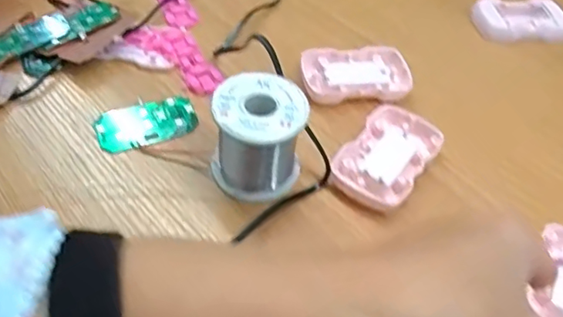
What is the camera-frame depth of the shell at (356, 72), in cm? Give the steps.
Opposite edges: (302, 77), (411, 72)
Real span across the line of sight ≈ 9.2 cm
Span in the image = sqrt((411 - 302)^2 + (77 - 72)^2) = 109 px
Focal length ≈ 570 px
Distance from the camera = focal length * real span / span in the image = 570 * 9.2 / 109 = 48.1 cm
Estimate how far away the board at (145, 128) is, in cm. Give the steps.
Opposite edges: (95, 136), (195, 112)
Real span across the line of sight ≈ 7.8 cm
Span in the image = sqrt((195 - 95)^2 + (136 - 112)^2) = 103 px
Distance from the camera = focal length * real span / span in the image = 570 * 7.8 / 103 = 43.2 cm
